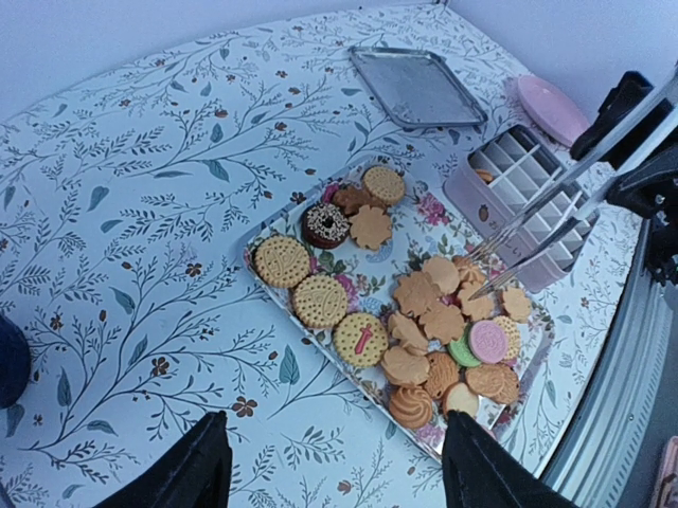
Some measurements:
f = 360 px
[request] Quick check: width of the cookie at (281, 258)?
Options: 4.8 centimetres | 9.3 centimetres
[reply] 4.8 centimetres
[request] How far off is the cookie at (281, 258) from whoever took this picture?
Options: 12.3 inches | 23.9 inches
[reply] 12.3 inches
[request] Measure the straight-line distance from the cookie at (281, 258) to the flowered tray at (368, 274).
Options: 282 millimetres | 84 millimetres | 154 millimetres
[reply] 84 millimetres
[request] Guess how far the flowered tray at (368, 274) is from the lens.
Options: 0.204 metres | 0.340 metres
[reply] 0.340 metres
